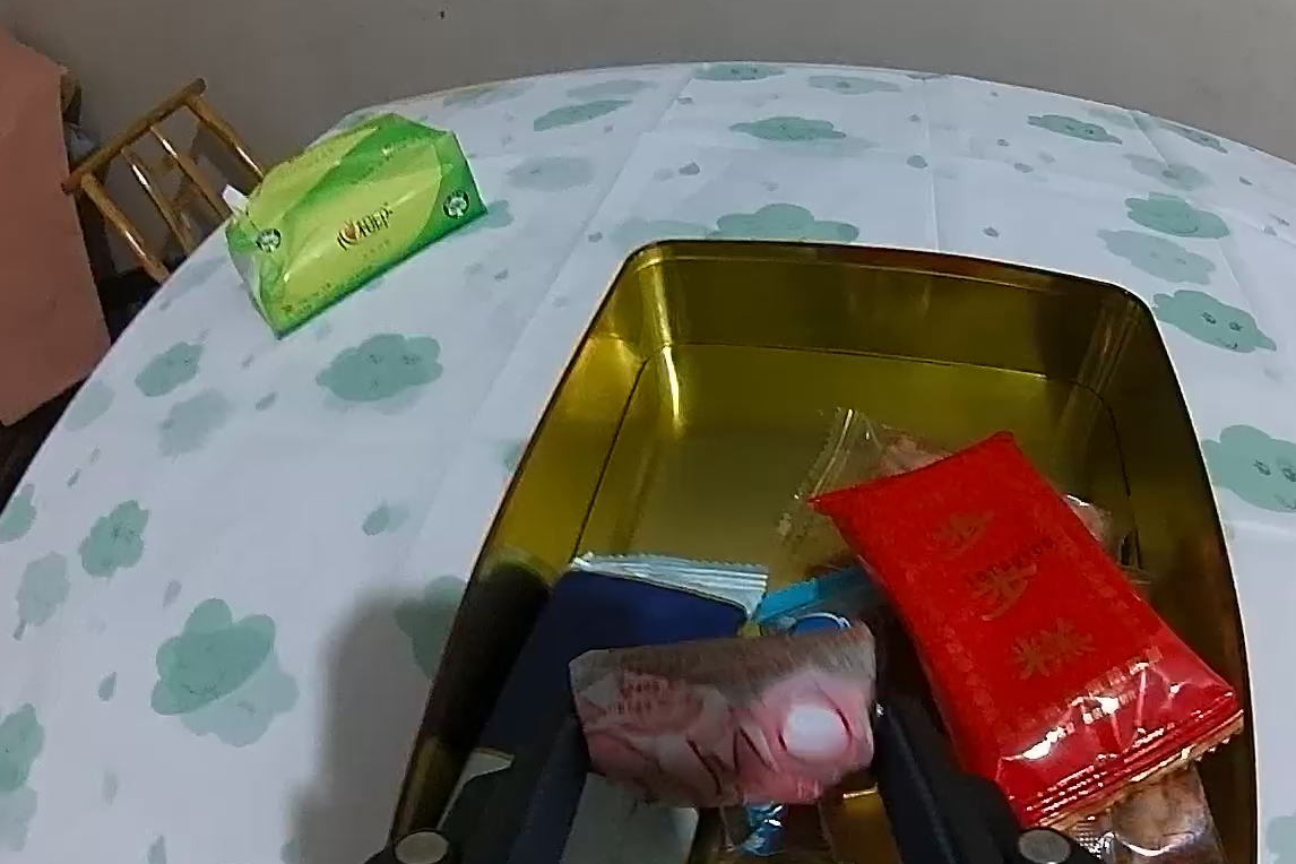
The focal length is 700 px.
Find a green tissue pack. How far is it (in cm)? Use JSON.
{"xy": [353, 218], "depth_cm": 29.2}
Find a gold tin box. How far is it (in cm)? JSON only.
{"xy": [644, 310], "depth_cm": 23.0}
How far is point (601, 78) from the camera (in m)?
0.463
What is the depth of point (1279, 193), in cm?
33.9
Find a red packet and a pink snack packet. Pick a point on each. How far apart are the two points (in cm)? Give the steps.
Red packet: pixel (1026, 604), depth ≈ 13.7 cm
Pink snack packet: pixel (720, 717), depth ≈ 10.1 cm
Difference across the image ≈ 6.5 cm
Depth difference = 13.7 − 10.1 = 3.6 cm
Total distance = √(difference across the image² + depth difference²) = √(6.5² + 3.6²) = 7.4 cm
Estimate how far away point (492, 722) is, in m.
0.152
